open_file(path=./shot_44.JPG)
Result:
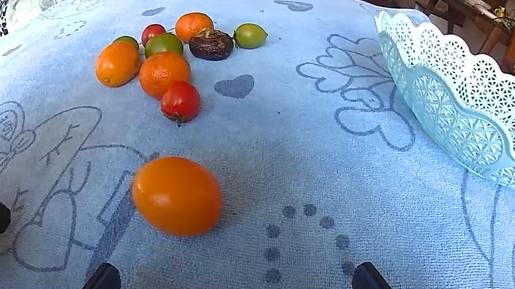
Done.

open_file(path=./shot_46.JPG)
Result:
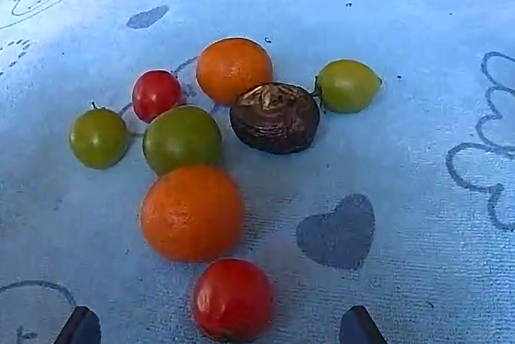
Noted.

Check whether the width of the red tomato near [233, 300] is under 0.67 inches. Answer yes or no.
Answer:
No.
